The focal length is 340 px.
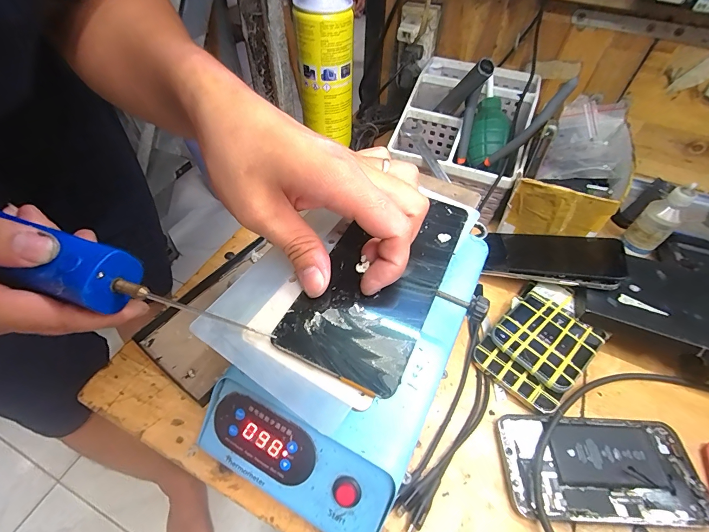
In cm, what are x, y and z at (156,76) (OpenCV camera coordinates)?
(-13.0, -12.4, 22.6)

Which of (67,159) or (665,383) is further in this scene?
(67,159)

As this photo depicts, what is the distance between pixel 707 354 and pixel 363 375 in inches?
11.81

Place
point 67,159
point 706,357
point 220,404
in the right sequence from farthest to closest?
point 67,159
point 706,357
point 220,404

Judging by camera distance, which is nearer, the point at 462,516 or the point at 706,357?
the point at 462,516

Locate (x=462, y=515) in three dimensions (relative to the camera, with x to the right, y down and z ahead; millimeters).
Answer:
(78, 181, 250)

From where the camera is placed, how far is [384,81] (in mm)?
569

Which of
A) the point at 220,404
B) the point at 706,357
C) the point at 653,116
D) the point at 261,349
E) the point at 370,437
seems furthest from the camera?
the point at 653,116

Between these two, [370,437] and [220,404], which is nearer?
[370,437]

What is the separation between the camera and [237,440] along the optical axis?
0.229 meters

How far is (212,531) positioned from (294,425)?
790mm

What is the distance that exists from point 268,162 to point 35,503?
3.636ft

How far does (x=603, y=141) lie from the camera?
429 millimetres

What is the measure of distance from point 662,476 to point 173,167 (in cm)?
109.8

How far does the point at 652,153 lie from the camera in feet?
1.554

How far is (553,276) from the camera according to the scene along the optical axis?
1.106ft

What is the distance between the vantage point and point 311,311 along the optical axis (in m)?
0.197

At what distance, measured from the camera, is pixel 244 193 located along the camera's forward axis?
0.603ft

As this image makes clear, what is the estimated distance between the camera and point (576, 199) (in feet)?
1.113

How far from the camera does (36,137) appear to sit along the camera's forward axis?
36.4 centimetres

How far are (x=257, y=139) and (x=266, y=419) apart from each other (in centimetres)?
17.2

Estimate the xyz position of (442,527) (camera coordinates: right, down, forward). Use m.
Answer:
(0.062, 0.186, 0.245)

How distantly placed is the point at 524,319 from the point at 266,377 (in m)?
0.260
